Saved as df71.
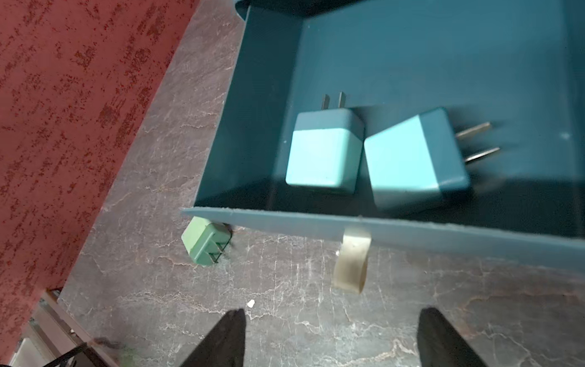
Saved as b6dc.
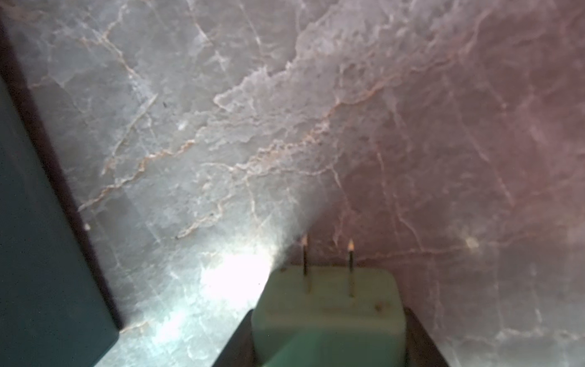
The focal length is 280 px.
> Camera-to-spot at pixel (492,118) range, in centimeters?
7.5
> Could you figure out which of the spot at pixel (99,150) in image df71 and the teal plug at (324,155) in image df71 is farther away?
spot at pixel (99,150) in image df71
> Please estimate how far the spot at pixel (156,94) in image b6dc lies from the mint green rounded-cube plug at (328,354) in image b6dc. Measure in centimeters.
9.1
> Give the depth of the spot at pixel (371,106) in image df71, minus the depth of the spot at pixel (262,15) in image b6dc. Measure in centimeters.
9.3
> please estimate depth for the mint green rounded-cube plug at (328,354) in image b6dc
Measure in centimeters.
7.4
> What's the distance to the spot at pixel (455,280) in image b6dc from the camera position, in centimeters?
8.9
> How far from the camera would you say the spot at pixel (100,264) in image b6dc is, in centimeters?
12.1
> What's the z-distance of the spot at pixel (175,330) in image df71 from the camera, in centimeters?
33.8
